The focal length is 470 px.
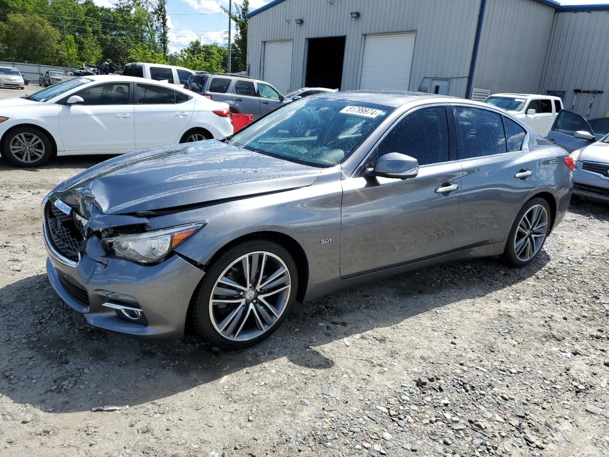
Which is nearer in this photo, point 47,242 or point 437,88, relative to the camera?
point 47,242

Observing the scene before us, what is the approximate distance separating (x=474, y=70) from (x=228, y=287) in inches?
659

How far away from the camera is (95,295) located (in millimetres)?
2666

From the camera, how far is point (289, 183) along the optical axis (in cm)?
306

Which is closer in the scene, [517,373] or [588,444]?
[588,444]

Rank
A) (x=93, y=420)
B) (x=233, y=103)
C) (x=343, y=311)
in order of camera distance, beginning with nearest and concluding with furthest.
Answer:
1. (x=93, y=420)
2. (x=343, y=311)
3. (x=233, y=103)

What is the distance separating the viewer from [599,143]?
861 centimetres

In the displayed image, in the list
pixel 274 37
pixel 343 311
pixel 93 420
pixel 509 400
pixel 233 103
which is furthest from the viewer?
pixel 274 37

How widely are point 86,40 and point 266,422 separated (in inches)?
3271

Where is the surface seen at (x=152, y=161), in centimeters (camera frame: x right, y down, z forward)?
(-110, -49, 342)

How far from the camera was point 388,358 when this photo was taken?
3154mm

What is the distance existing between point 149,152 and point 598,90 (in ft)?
65.6

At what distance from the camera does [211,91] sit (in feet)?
45.3

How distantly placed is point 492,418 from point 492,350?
77 cm

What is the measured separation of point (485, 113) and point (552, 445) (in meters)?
2.87

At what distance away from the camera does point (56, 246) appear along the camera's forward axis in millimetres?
3037

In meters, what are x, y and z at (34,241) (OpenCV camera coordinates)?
(-2.61, 0.12, 4.56)

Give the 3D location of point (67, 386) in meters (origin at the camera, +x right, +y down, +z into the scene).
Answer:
(-1.32, 0.88, 2.62)

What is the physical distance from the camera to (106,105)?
26.2ft

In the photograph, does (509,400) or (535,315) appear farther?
(535,315)

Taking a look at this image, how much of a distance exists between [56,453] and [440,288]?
127 inches

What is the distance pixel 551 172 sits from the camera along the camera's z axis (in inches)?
184

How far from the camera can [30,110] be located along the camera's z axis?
24.5ft
